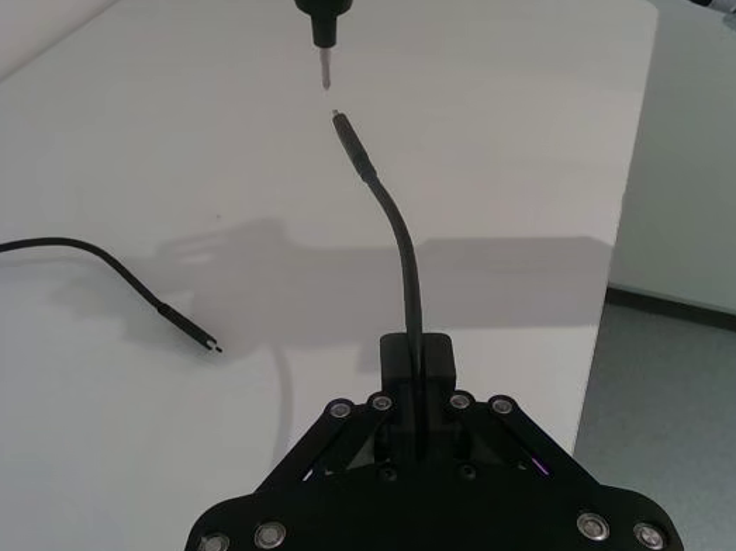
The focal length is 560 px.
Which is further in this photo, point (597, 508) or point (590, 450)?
point (590, 450)

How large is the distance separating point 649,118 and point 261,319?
882mm

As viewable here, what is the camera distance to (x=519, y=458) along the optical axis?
131mm

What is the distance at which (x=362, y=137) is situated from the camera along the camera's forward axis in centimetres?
40.3

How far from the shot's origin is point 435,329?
28.5cm

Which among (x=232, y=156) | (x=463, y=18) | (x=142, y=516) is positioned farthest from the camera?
(x=463, y=18)

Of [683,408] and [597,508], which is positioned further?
[683,408]

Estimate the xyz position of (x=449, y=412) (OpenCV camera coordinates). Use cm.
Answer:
(2.2, 3.6, 14.5)

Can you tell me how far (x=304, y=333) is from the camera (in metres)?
0.289

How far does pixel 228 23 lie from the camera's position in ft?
1.796

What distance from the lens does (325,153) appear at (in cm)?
39.2

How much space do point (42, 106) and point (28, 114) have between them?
14mm

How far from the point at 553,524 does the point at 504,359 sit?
17.5 cm

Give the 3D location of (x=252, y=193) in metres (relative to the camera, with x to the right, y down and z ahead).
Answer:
(-0.075, -0.054, 0.368)

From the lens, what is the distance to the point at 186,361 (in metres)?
0.282

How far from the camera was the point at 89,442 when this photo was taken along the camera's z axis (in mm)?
256

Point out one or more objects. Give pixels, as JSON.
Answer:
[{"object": "cable", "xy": [405, 245]}]

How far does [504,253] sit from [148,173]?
249 mm
